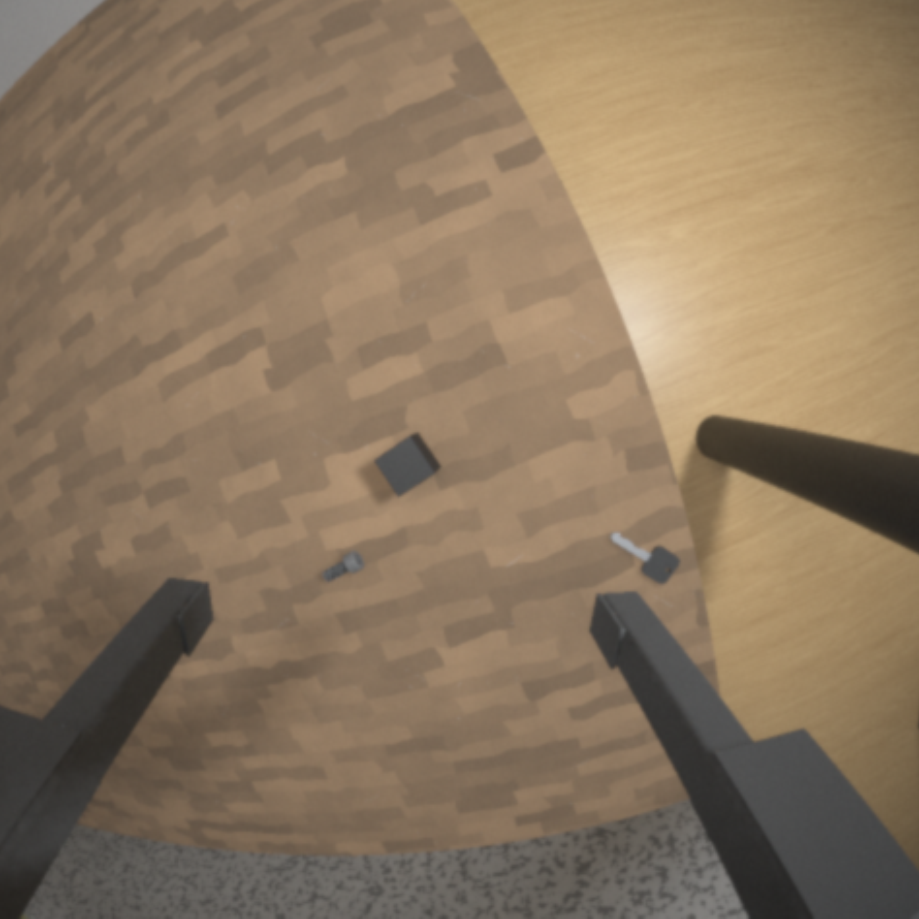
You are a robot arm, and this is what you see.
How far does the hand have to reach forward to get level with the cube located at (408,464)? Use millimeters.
approx. 205 mm

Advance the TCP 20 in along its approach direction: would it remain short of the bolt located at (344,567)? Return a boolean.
false

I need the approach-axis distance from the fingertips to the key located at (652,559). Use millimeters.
approx. 189 mm

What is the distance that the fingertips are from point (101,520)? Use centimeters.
approx. 42.1 cm

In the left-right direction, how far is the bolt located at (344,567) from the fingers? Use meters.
left: 0.045 m

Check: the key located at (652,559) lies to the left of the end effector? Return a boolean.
false

